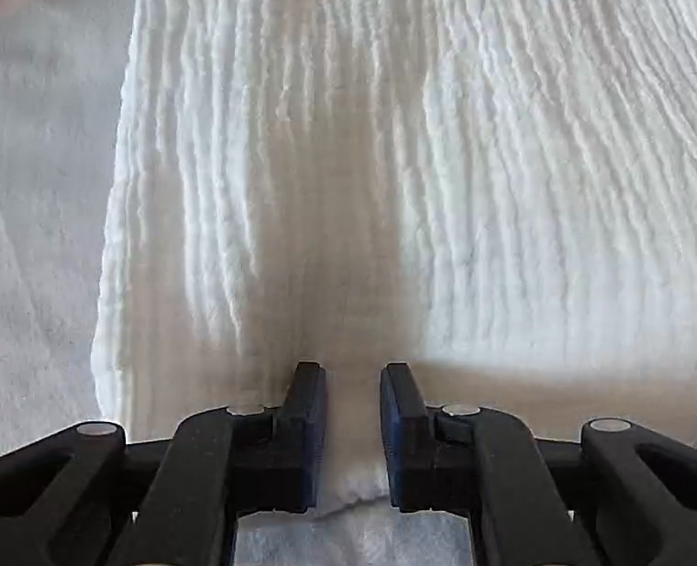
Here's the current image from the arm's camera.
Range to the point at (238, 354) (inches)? About 5.6 inches
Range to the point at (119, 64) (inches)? About 7.7 inches
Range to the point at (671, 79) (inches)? About 6.8 inches
